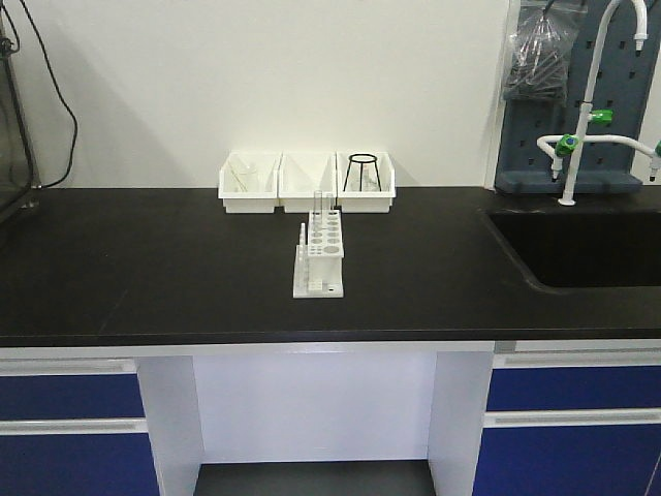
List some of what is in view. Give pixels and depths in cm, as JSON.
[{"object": "clear plastic bag", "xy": [542, 39], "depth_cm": 138.1}, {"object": "black wire tripod stand", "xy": [359, 158], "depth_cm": 151.2}, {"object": "white gooseneck lab faucet", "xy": [568, 146], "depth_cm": 117.9}, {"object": "large clear test tube", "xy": [318, 217], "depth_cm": 106.4}, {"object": "glass fronted equipment cabinet", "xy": [17, 180], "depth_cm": 153.4}, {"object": "clear glass erlenmeyer flask", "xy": [362, 177], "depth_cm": 145.0}]
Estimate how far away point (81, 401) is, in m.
0.989
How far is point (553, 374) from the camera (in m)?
0.982
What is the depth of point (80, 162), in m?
1.541
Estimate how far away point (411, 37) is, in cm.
140.1
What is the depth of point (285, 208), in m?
1.374
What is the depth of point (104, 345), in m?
0.931
